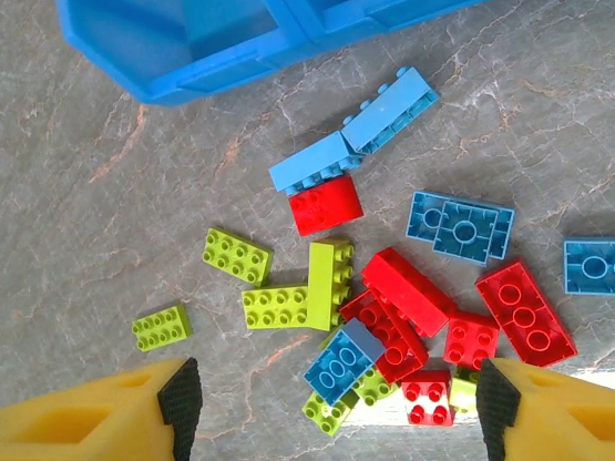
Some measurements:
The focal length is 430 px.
Question: Suppose a half-photo thumbnail must exclude the red lego @ (516, 304). Which half, left or right, should it show?
Answer: Left

Question: Which horizontal direction in the camera image points from the yellow-green lego @ (244, 259) toward the red lego @ (516, 304): right or left?
Answer: Right

Question: Which sideways error, left or right from the camera's view, does the yellow-green lego @ (244, 259) have when the gripper is the reference?
Answer: Left

